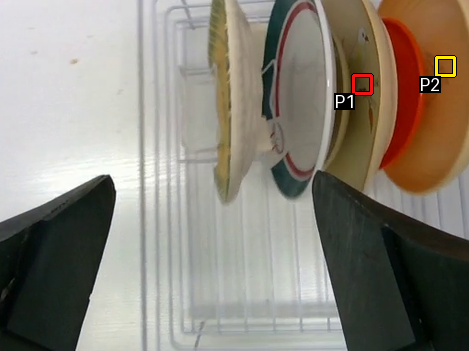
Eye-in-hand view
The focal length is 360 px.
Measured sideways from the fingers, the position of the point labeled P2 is 171 millimeters right.
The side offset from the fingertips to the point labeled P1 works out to 121 millimeters right.
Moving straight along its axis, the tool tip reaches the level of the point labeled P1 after 146 millimeters.
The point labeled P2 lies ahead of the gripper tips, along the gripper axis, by 130 millimeters.
